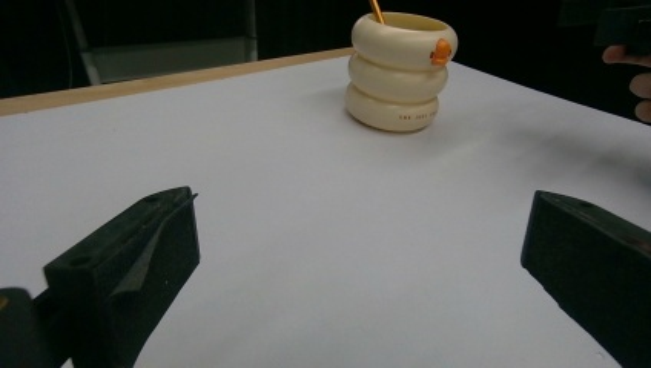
which is nearer, the spot at pixel [109, 36] or the spot at pixel [435, 275]
Format: JSON
Answer:
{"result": "spot at pixel [435, 275]"}
What is the true 3D distance from the spot at pixel [94, 39] to the spot at pixel [45, 72], in cm? Format: JSON
Answer:
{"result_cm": 27.0}
Is the spot at pixel [45, 72] nearer to the point the photo was taken from than the spot at pixel [631, 45]? Format: JSON
Answer:
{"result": false}
Between the spot at pixel [94, 39] and the spot at pixel [561, 252], which is further from where the shot was taken? Format: JSON
Answer:
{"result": "spot at pixel [94, 39]"}
Q: distance between the spot at pixel [510, 216] and the spot at pixel [631, 45], in cm? Format: JSON
Answer:
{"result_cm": 18.9}
